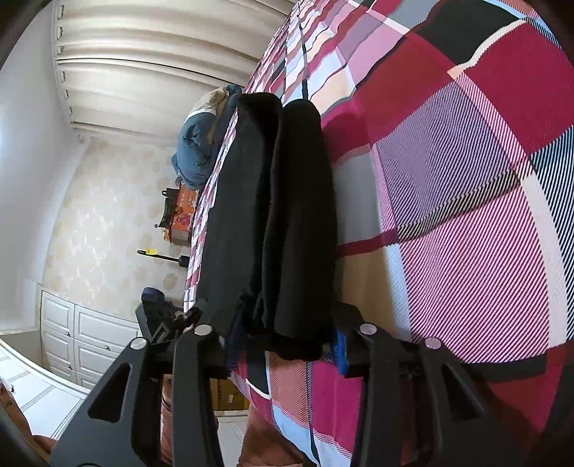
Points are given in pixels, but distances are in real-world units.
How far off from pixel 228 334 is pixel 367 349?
5.5 cm

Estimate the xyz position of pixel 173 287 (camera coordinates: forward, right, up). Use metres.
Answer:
(2.001, -1.152, -0.566)

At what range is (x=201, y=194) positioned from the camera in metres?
1.512

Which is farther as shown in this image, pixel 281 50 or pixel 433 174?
pixel 281 50

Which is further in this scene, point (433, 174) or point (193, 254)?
point (193, 254)

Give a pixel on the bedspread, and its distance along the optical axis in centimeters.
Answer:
[466, 180], 6.4 centimeters

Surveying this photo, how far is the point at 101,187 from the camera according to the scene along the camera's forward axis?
5.915 feet

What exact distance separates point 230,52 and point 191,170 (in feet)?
3.025

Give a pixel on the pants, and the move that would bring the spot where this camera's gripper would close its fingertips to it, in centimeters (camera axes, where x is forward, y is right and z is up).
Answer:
(273,216), offset (-2.3, -0.7, 4.4)

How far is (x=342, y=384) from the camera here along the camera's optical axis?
100mm

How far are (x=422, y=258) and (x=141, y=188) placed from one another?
2.650 metres

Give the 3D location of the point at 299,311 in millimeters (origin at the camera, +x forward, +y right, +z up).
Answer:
(94, 6, -35)

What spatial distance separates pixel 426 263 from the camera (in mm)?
77

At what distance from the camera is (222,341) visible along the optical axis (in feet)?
0.256

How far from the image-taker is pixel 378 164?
0.113 metres

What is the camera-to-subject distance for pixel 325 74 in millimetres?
201

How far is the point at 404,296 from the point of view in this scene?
8.3 cm

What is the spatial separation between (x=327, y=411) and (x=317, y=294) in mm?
82
